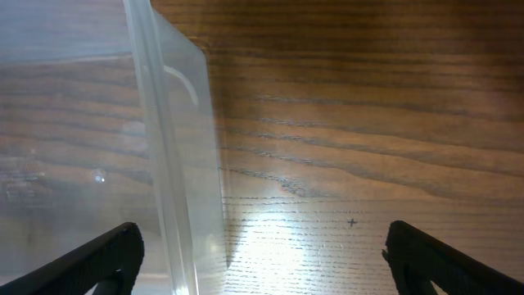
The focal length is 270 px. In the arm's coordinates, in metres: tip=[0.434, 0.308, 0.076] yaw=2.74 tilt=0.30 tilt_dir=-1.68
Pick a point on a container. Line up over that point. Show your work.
Container: pixel (108, 142)
Spot straight below the gripper: (271, 180)
Error right in the picture ≈ -0.115 m
Error up in the picture ≈ 0.024 m
Picture right, in the arm's axes = (cos(yaw), sin(yaw)) = (cos(2.74), sin(2.74)) = (-0.920, 0.391)
Picture up, in the arm's axes = (-sin(yaw), cos(yaw)) = (-0.391, -0.920)
Move = error right · picture right + error up · picture up = -0.115 · (-0.920, 0.391) + 0.024 · (-0.391, -0.920) = (0.096, -0.067) m
New position = tip + move = (0.434, 0.308) + (0.096, -0.067) = (0.530, 0.241) m
Length of the move = √(0.096² + (-0.067)²) = 0.117 m
Lined up before moving (within 0.02 m)? 0.117 ≥ 0.02, so no
